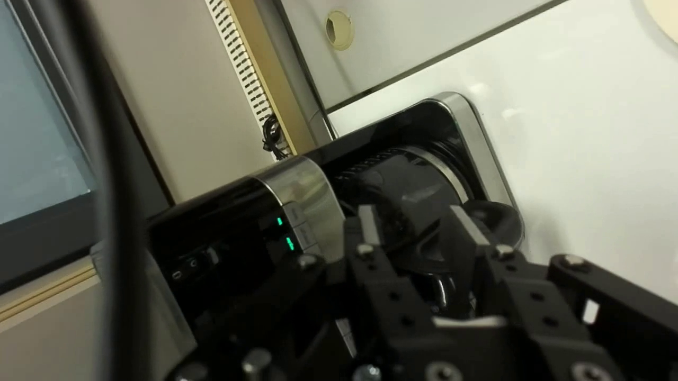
The spot at pixel (312, 131) is how far from the camera (cm)?
Somewhere near 68.0 cm.
please estimate depth for the spot at pixel (570, 334)
(in cm)
8.5 cm or so.
Guess how far the spot at pixel (443, 20) is from the lens. (in cm)
The spot at pixel (443, 20) sits about 46.5 cm away.
Which object lies further away from the lens, the spot at pixel (498, 100) or the spot at pixel (576, 309)?
That would be the spot at pixel (498, 100).
Using depth, how far is the spot at pixel (181, 62) from the spot at pixel (443, 20) (cm)?
Somewhere around 43.2 cm.
